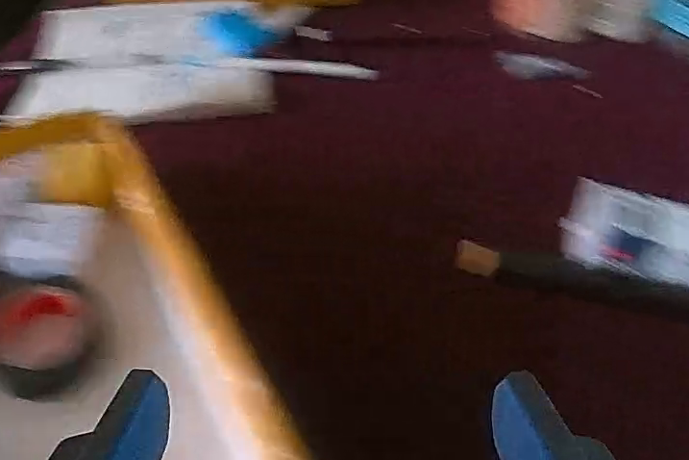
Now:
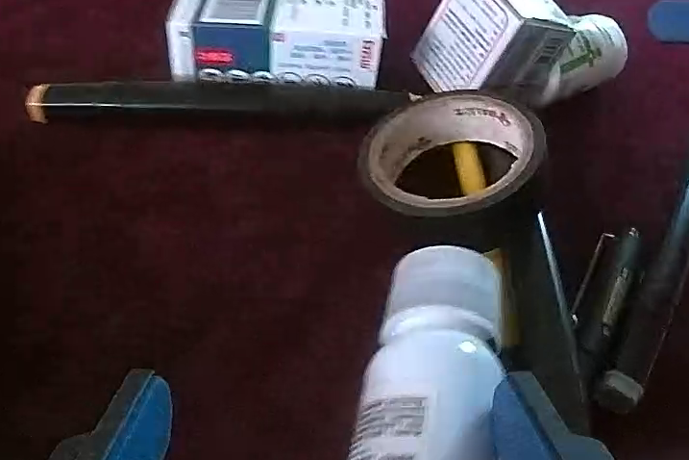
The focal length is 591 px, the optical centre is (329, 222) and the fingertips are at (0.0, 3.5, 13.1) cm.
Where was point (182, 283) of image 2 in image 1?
[585, 411]
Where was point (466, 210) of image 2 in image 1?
out of view
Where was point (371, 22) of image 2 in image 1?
out of view
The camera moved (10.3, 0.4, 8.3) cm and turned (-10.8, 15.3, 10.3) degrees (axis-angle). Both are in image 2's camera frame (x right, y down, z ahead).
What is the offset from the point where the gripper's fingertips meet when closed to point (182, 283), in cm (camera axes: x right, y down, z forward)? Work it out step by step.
Same point in image 1: (585, 411)
Lens distortion: too large to triangulate
Depth ≈ 16.9 cm
Right of the camera = (x - centre x) · depth / focal length = (182 - 329) · 16.9 / 591 = -4.2 cm
Down from the camera = (y - centre y) · depth / focal length = (283 - 222) · 16.9 / 591 = 1.7 cm
Offset = (right, down, depth) - fingertips = (-4.2, 1.7, 16.9) - (0.0, 3.5, 13.1) = (-4.2, -1.8, 3.8) cm
Between the fingers? no
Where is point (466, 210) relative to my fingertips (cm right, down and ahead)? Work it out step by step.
Same point in image 1: out of view, so can't triangulate
Depth ≈ 15.8 cm
Right of the camera = (x - centre x) · depth / focal length = (466 - 329) · 15.8 / 591 = 3.7 cm
Down from the camera = (y - centre y) · depth / focal length = (210 - 222) · 15.8 / 591 = -0.3 cm
Offset = (right, down, depth) - fingertips = (3.7, -0.3, 15.8) - (0.0, 3.5, 13.1) = (3.7, -3.8, 2.7) cm
Between the fingers? no
